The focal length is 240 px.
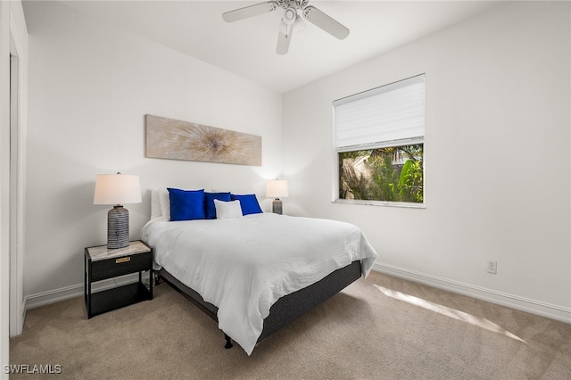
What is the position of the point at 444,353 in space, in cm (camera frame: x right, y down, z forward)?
(105, 108, 162)

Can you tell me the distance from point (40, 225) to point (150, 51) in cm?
221

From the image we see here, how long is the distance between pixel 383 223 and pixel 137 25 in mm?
3705

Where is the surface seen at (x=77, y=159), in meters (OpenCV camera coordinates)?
(-2.09, -0.31, 2.45)

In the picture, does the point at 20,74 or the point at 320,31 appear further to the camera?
the point at 320,31

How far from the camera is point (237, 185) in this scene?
3848 mm

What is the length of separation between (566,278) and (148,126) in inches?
170

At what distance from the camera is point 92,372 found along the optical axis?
1437mm

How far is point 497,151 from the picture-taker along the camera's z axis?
234 centimetres

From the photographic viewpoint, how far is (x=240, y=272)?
4.93 feet

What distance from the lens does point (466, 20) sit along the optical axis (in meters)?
2.52

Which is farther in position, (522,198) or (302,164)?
(302,164)

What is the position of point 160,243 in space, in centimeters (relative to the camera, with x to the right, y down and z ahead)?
(-120, 51, 233)

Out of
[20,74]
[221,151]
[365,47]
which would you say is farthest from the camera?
[221,151]

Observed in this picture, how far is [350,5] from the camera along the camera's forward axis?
7.71 feet

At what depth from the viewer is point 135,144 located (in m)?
2.84

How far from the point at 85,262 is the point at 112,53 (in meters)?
2.22

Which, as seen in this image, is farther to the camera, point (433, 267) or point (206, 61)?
point (206, 61)

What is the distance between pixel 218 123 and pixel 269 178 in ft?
4.19

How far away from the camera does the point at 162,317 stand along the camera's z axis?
205cm

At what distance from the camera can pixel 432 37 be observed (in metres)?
2.77

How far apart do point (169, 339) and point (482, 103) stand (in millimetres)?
3459

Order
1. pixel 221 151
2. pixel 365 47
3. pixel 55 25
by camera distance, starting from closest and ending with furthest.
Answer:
pixel 55 25 < pixel 365 47 < pixel 221 151
